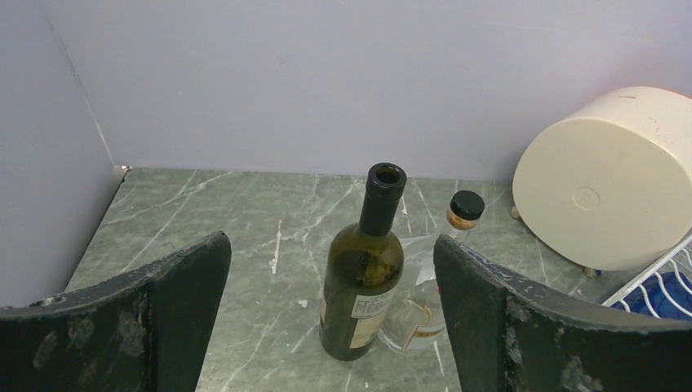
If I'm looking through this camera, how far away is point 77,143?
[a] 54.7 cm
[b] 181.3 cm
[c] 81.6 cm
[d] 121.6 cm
[a]
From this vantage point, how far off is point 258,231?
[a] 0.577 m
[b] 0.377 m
[a]
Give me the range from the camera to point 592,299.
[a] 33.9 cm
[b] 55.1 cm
[b]
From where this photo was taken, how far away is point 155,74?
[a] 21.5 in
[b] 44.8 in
[a]
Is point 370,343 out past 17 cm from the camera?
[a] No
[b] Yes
[b]
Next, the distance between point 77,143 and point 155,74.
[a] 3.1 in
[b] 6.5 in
[b]
